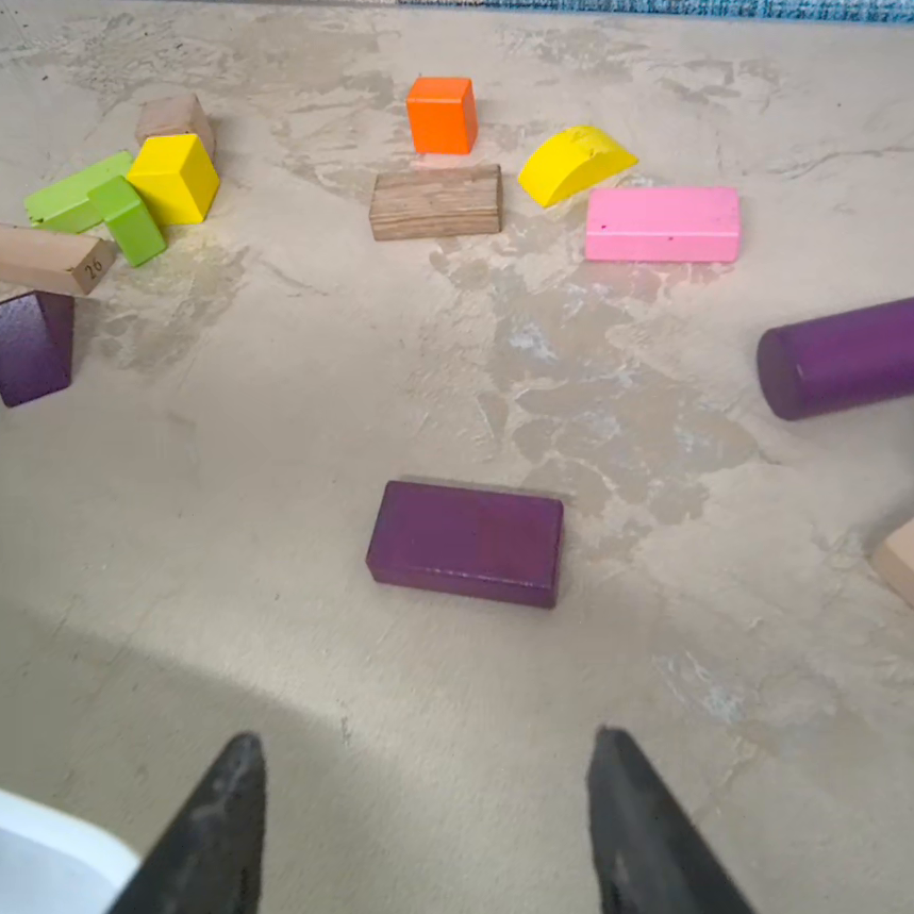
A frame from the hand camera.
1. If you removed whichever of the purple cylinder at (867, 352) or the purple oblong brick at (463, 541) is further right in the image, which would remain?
The purple oblong brick.
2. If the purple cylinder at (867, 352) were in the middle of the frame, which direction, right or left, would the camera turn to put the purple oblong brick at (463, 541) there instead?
Left.
